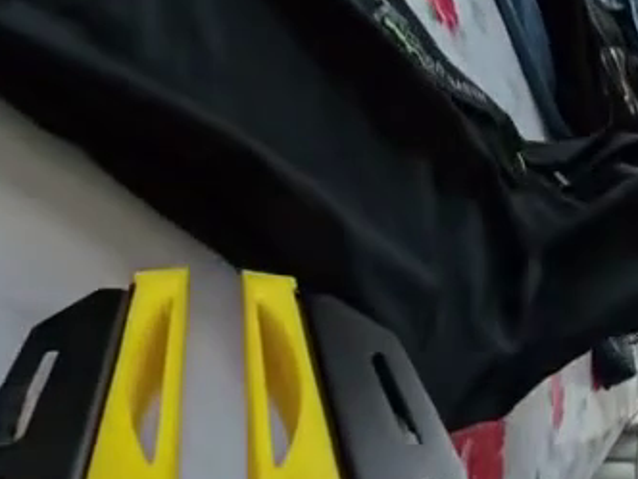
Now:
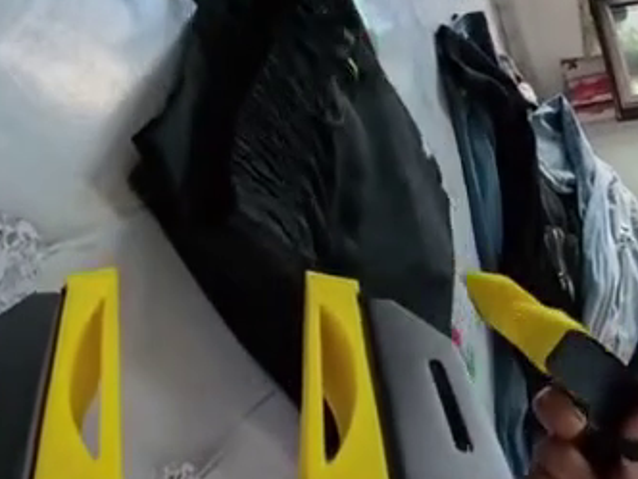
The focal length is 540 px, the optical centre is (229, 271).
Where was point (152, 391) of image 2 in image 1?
[28, 250]
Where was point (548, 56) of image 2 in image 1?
out of view
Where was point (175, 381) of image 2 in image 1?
[63, 235]
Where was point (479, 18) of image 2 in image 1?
out of view
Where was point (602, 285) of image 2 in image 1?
out of view
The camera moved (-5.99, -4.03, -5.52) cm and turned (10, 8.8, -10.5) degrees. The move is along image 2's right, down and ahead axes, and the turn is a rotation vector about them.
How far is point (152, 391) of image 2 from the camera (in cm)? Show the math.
In image 1: (28, 250)
Lens distortion: too large to triangulate
Depth by eye ≈ 21.2 cm
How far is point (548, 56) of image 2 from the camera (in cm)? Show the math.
In image 1: out of view, so can't triangulate
Depth by eye ≈ 208.4 cm
